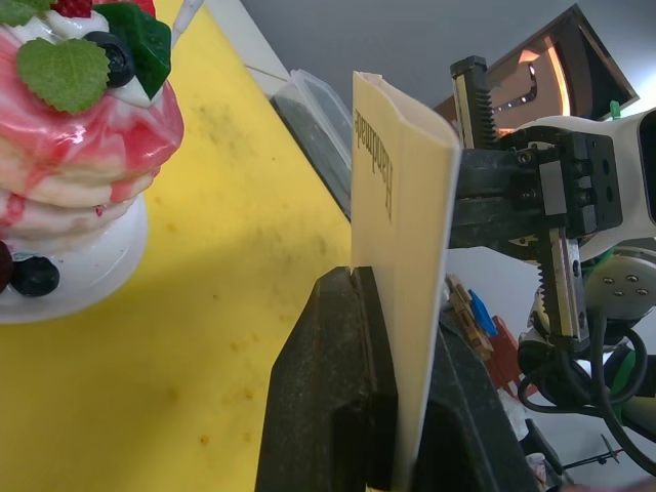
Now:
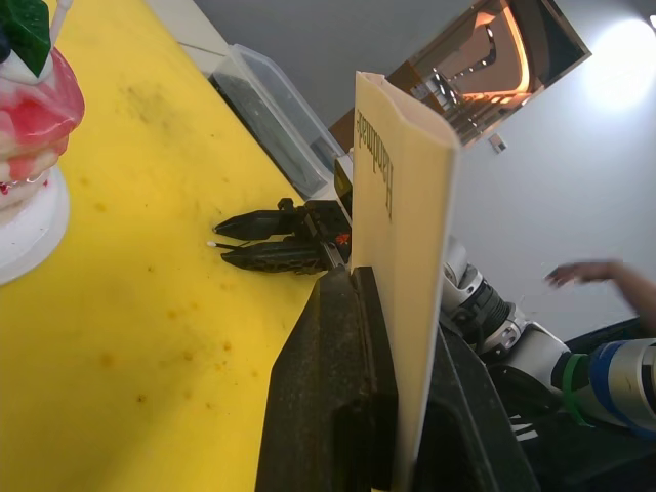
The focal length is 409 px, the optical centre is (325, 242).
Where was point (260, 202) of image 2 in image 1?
[316, 230]
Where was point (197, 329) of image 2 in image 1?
[257, 363]
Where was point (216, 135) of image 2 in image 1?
[276, 158]
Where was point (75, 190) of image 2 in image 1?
[151, 209]
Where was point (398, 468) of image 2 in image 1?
on the gripper
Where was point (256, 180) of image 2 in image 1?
[311, 207]
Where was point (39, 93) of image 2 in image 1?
[149, 117]
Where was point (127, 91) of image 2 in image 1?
[199, 111]
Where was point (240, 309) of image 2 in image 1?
hidden
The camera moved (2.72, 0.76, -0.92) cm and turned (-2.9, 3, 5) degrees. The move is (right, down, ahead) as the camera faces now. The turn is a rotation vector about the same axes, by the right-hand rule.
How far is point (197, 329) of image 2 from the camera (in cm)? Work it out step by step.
In image 1: (257, 363)
Lens distortion: small
Corrected for the turn = (257, 363) rotated by (2.9, -3, -5) degrees = (246, 348)
Shift in x = 246 - 197 = 49 px
Pixels from centre = 246 - 325 = -79 px
Depth = (focal length · move right - pixels from centre · move ahead) / shift = (409 · 2.72 - (-79) · (-0.92)) / 49 = (1112.48 - 72.68) / 49 = 1039.8 / 49 = 21.2 cm
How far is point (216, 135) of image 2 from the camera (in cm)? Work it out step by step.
In image 1: (276, 158)
Lens distortion: small
Corrected for the turn = (276, 158) rotated by (2.9, -3, -5) degrees = (245, 141)
Shift in x = 245 - 216 = 29 px
Pixels from centre = 245 - 325 = -80 px
Depth = (focal length · move right - pixels from centre · move ahead) / shift = (409 · 2.72 - (-80) · (-0.92)) / 29 = (1112.48 - 73.6) / 29 = 1038.88 / 29 = 35.8 cm
